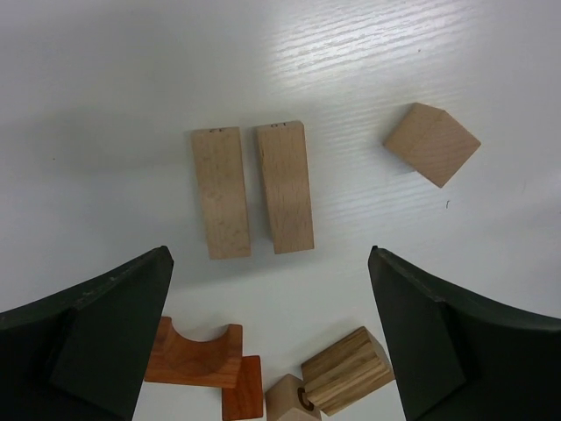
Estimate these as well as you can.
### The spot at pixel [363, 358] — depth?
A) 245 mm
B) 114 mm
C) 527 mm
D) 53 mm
A) 245 mm

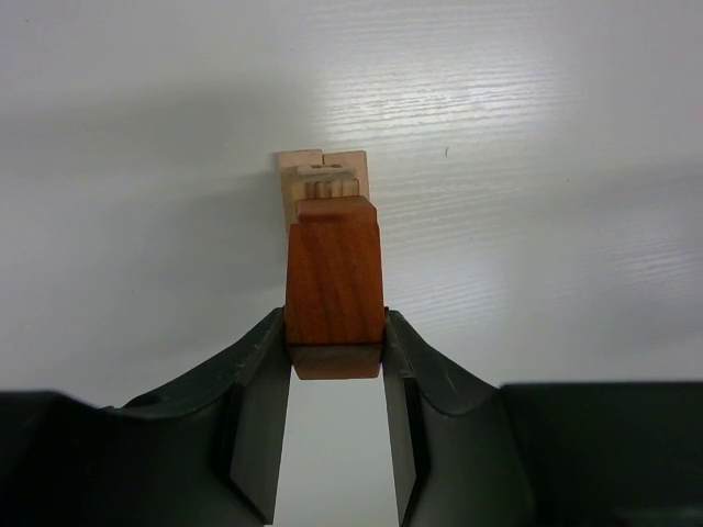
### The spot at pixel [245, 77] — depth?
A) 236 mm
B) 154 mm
A) 236 mm

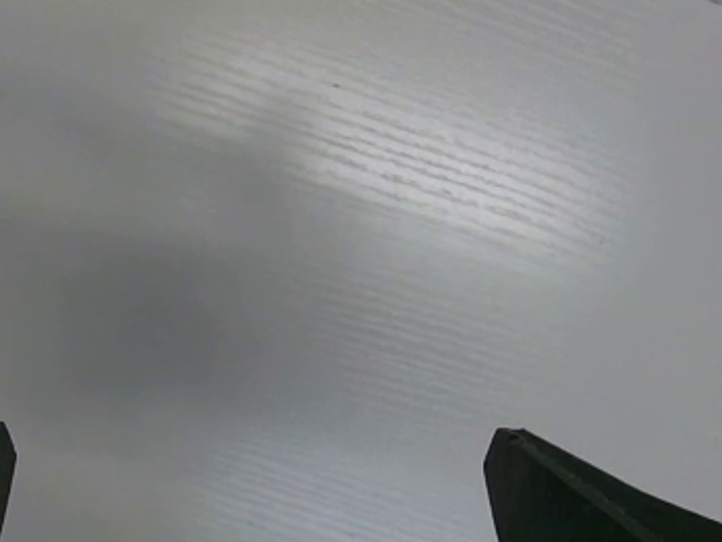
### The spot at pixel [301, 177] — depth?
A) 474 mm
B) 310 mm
B) 310 mm

